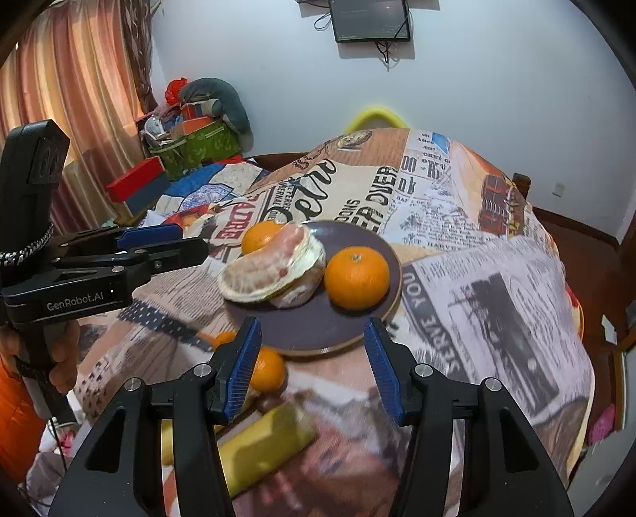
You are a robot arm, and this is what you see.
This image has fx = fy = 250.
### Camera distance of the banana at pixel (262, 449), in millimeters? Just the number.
127

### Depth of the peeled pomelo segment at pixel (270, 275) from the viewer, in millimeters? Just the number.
236

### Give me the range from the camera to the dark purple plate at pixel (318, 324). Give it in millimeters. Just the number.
230

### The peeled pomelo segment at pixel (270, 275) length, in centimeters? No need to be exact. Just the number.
11

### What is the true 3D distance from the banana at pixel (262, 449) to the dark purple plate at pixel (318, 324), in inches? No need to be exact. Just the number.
5

